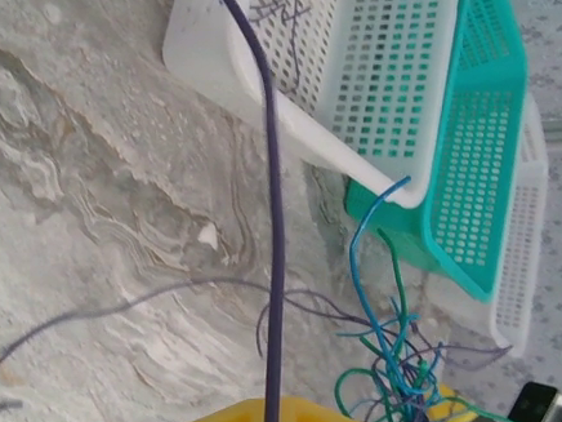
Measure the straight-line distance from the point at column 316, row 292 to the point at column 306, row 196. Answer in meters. 0.097 m.
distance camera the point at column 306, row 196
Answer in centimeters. 48.3 cm.
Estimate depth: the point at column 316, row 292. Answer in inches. 19.8 in.
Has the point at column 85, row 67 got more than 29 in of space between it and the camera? No.
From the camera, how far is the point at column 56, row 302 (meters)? 0.284 m.
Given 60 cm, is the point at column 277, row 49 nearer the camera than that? Yes.
